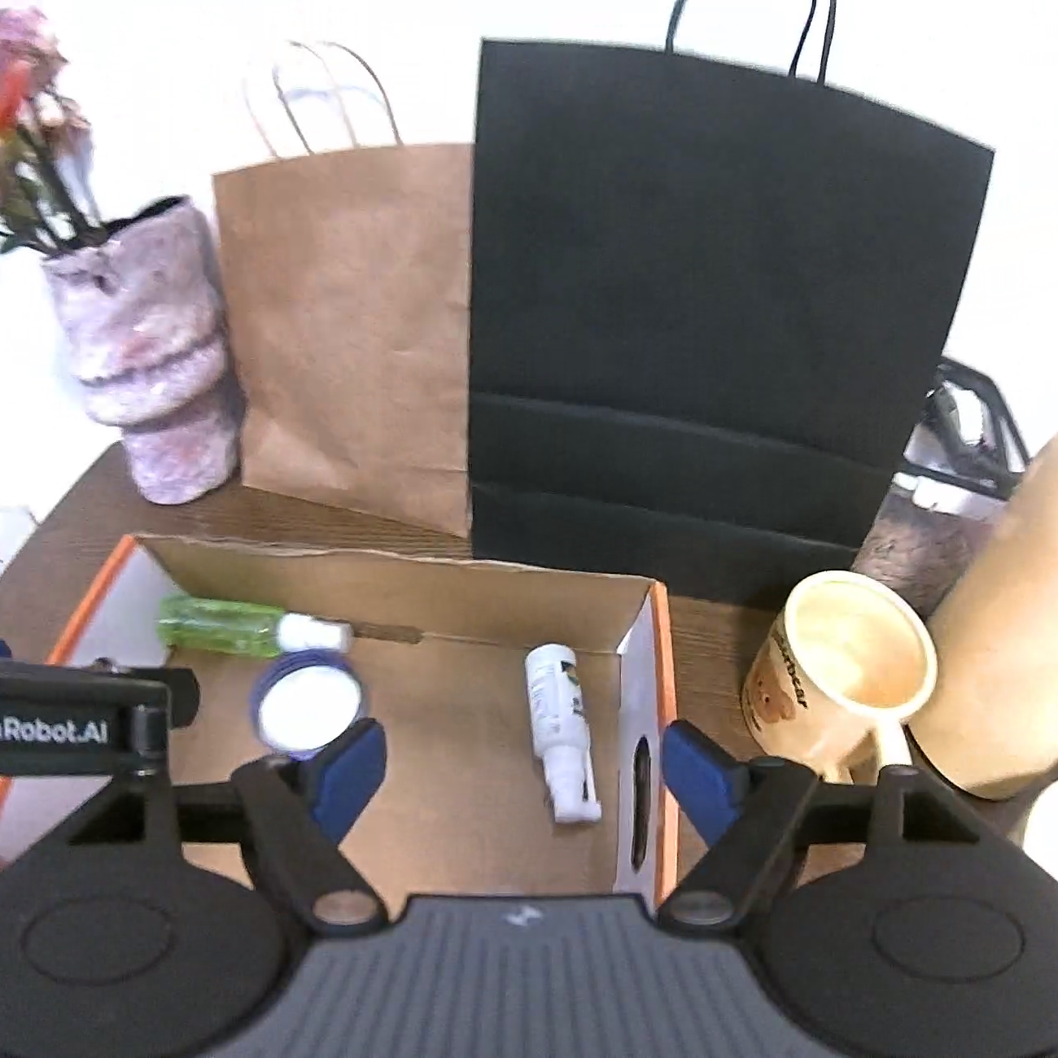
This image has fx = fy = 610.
**Quick check: is the white spray bottle more than 1 centimeter wide?**
yes

**How should the cardboard box seen at (443, 644) be displaced, using the camera's left/right, up/down and forward/back directions, so that it sits where the white spray bottle seen at (561, 733) is?**
right 6.9 centimeters, then down 4.0 centimeters, then back 6.6 centimeters

